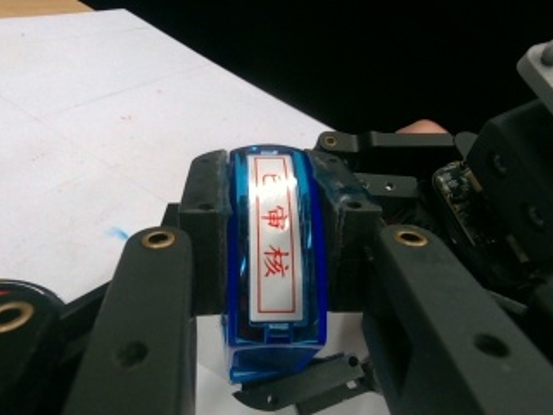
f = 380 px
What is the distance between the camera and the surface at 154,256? ~2.7 inches
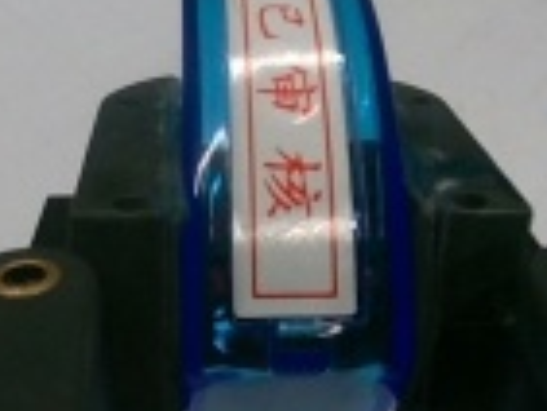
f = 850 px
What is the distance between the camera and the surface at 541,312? ~3.0 inches
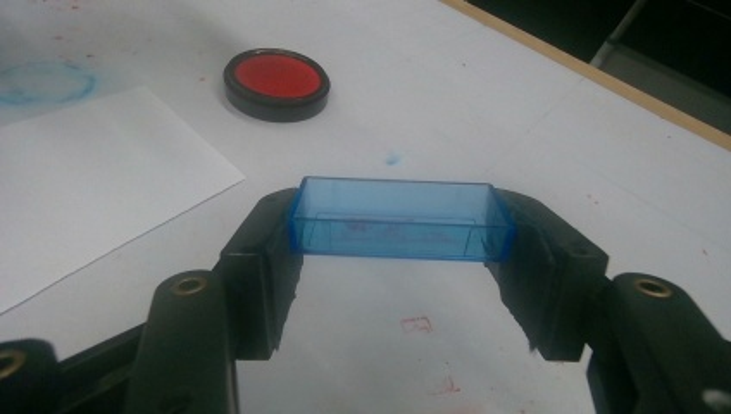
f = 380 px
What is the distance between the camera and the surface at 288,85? ~9.5 inches
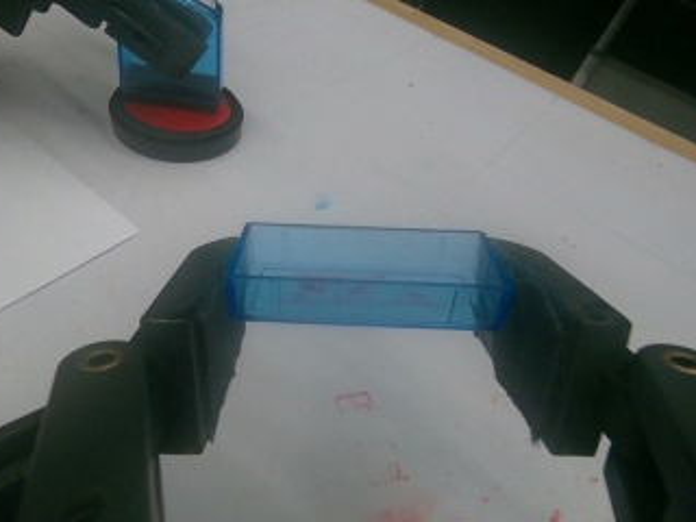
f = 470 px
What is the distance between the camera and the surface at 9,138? ~8.6 inches
